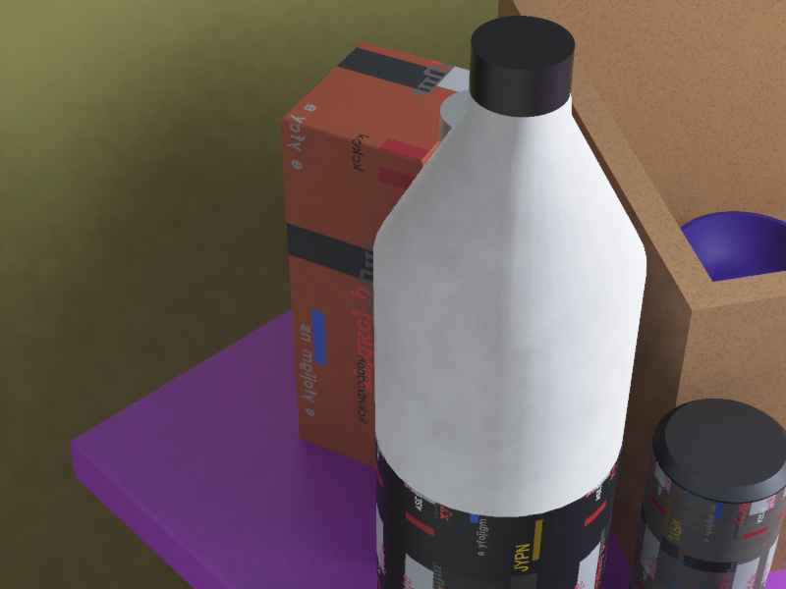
Looking at this photo, is the spot at pixel (496, 295) or the spot at pixel (620, 508) farther from where the picture was taken? Format: JSON -> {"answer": "spot at pixel (620, 508)"}
Looking at this photo, is the bottle at (504, 337) or the spot at pixel (556, 580) farther from where the picture was taken? Format: JSON -> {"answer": "spot at pixel (556, 580)"}
Looking at this photo, is the spot at pixel (149, 358) or the spot at pixel (425, 416) farther from where the picture was taken? Format: JSON -> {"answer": "spot at pixel (149, 358)"}
From this vantage point, how far off is the spot at pixel (230, 580)? (in centimeters) Format: JSON -> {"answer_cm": 66.7}
What is the distance between the bottle at (504, 337) and the spot at pixel (425, 416), measured point to point? (in centimeters) Format: JSON -> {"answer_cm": 4.8}
Check whether the distance from the camera to the spot at pixel (306, 413) is below 48 cm. Format: JSON -> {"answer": false}
How far from the spot at pixel (230, 580) is the spot at pixel (149, 358)? (in centimeters) Format: JSON -> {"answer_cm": 37.5}
